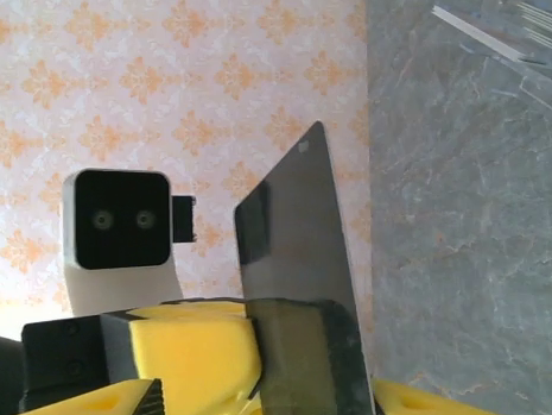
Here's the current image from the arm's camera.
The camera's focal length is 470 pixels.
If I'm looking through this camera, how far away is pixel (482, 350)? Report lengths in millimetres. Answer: 378
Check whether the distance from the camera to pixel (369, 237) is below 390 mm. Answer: no
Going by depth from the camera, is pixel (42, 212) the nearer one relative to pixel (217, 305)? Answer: no
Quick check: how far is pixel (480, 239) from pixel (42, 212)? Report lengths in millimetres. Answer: 530
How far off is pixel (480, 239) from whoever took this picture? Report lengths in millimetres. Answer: 372
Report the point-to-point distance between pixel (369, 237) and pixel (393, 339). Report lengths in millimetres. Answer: 133
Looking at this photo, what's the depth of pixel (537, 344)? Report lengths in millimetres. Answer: 316
